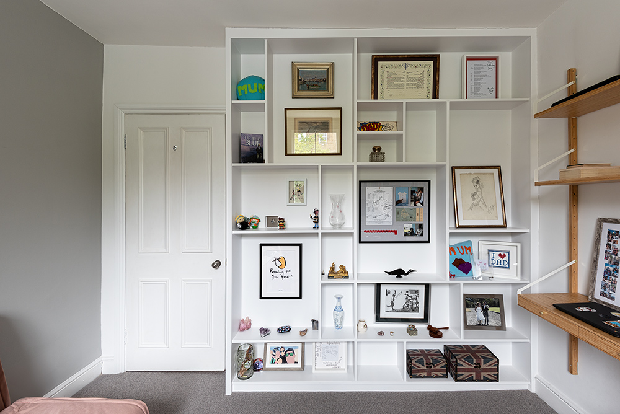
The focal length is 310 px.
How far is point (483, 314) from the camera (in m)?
2.352
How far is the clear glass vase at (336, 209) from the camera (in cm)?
227.0
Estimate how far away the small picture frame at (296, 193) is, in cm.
241.4
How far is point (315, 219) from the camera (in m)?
2.314
